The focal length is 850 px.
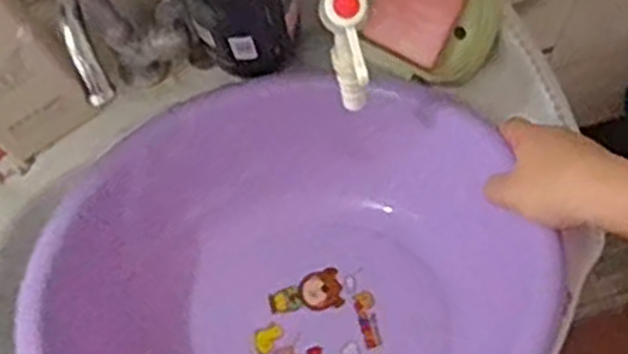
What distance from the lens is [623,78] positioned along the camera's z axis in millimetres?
1278

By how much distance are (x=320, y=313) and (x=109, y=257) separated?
0.16 metres

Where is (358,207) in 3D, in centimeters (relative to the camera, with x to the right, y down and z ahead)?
(3.5, 2.4, 65.9)

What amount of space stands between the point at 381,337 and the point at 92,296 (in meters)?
0.20

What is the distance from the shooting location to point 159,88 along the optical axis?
2.266 feet

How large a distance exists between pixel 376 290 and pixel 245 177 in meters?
0.13

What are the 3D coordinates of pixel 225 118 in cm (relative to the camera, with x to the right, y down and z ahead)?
(-6.5, -4.4, 65.3)

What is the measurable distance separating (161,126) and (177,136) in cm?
1.3

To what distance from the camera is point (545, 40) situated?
987 millimetres

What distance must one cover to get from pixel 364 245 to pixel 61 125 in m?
0.25

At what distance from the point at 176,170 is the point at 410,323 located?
209 mm

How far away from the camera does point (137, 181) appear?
637mm

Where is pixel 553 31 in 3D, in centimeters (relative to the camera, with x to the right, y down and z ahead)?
(28.1, -17.0, 98.0)

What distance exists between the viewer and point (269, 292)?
2.135 ft

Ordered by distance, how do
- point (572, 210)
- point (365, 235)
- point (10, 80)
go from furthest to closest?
1. point (365, 235)
2. point (10, 80)
3. point (572, 210)

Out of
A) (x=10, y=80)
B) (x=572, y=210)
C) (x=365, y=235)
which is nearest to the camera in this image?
(x=572, y=210)

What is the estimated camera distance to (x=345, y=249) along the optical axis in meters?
0.66

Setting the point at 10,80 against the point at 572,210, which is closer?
the point at 572,210

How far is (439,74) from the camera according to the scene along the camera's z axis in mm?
655

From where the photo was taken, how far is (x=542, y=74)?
632 millimetres

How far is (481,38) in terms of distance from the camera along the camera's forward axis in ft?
2.13

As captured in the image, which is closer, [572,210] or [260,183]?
[572,210]

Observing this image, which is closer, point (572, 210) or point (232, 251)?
point (572, 210)
